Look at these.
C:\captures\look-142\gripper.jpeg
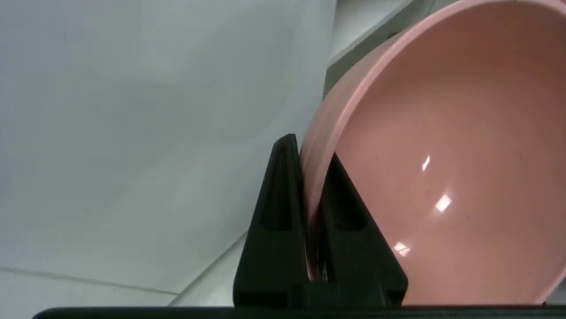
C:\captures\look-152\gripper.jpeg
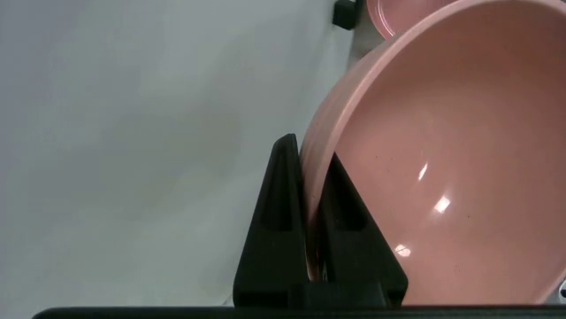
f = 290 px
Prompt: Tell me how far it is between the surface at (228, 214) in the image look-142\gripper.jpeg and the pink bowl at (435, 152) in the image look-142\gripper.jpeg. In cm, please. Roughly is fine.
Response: approx. 38 cm

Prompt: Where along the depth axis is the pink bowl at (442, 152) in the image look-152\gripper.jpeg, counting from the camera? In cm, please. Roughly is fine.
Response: approx. 16 cm

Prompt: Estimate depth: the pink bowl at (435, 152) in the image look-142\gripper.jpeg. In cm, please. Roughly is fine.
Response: approx. 16 cm

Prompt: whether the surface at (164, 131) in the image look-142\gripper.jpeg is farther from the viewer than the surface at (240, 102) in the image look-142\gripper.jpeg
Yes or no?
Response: no

